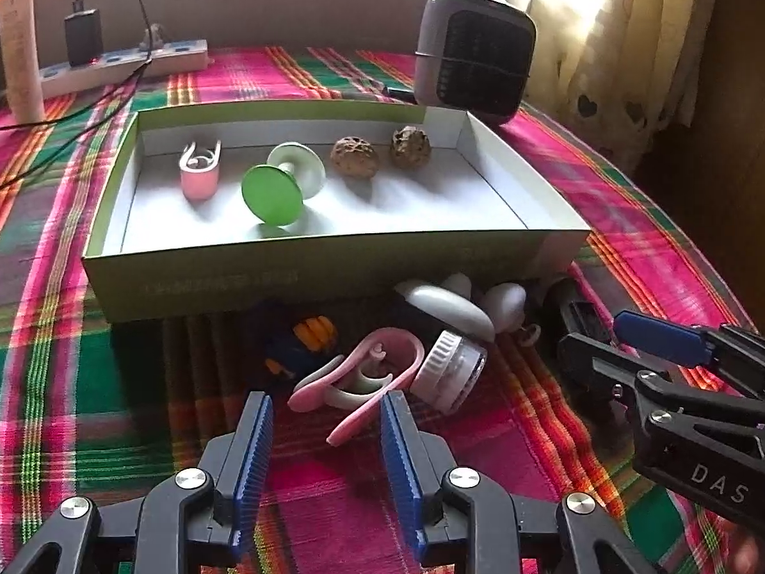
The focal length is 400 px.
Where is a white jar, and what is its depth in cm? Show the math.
Pixel: (450, 369)
Edges: (430, 407), (468, 339)
Size in the image = √((468 − 430)² + (407 − 339)²) = 78 px
Real size ≈ 2.7 cm
Depth = focal length × real size ÷ size in the image = 400 × 2.7 ÷ 78 = 13.8 cm
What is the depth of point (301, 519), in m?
0.110
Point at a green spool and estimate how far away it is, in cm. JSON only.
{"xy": [284, 187], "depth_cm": 17.7}
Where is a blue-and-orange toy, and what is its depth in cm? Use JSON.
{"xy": [300, 341], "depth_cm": 13.3}
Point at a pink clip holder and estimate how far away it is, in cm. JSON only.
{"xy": [199, 171], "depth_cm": 19.4}
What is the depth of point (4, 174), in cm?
21.5
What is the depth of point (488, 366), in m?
0.157
